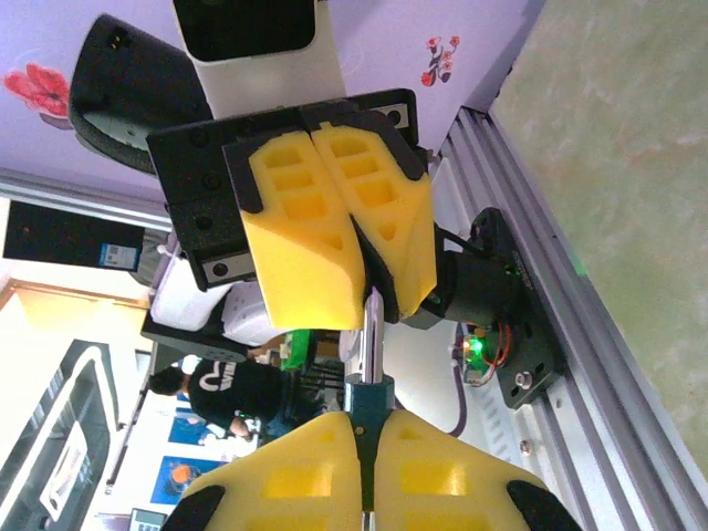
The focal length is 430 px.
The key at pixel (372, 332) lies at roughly 4 inches from the camera.
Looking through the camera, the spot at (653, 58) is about 11 inches away.
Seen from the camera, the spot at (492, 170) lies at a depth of 19 inches.
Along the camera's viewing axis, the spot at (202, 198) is 6 inches out.
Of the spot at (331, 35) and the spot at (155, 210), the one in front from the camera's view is the spot at (331, 35).
